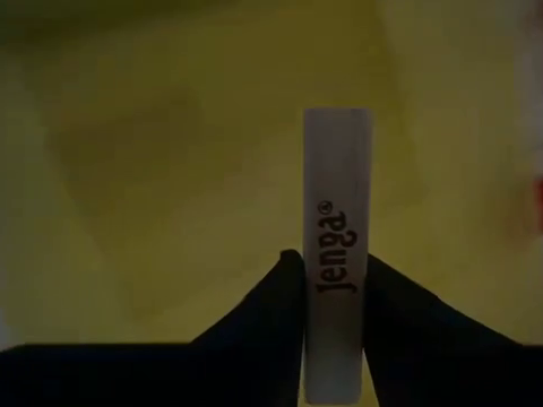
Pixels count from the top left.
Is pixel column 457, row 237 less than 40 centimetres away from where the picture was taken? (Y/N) Y
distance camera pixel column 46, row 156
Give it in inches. 6.4 inches
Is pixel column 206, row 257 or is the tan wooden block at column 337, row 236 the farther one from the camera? pixel column 206, row 257
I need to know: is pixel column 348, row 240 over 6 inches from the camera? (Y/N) N
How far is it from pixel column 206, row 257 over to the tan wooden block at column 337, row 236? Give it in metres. 0.111 metres
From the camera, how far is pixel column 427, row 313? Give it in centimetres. 6.6 centimetres
